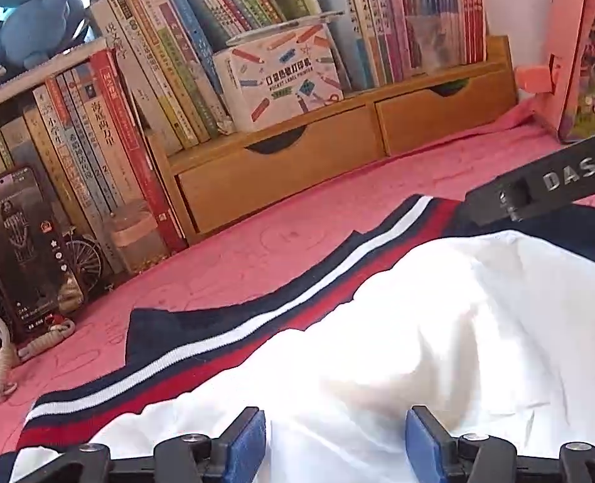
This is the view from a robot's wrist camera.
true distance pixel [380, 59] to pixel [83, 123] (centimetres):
35.0
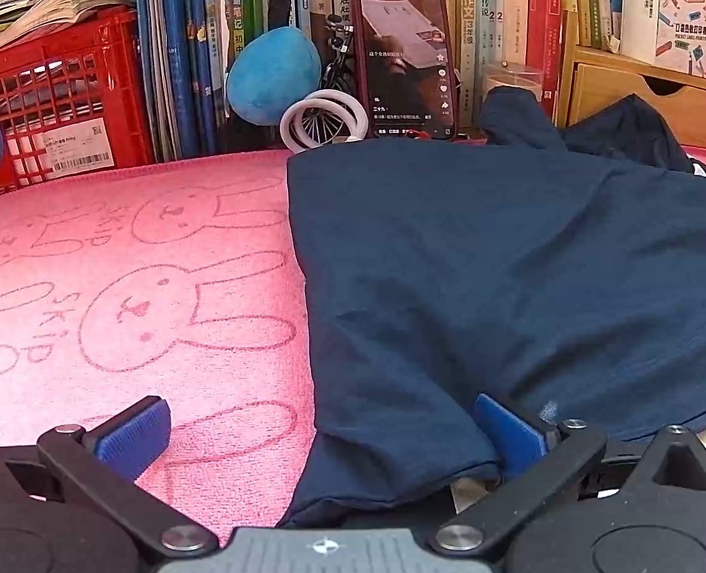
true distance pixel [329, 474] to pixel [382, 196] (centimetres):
13.8
